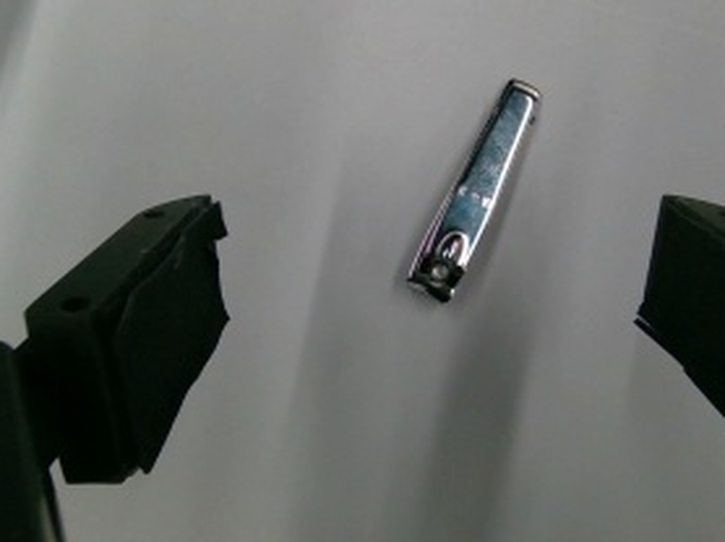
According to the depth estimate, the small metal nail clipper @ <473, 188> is 13.4 cm from the camera.
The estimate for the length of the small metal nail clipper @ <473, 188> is 5.7 cm.
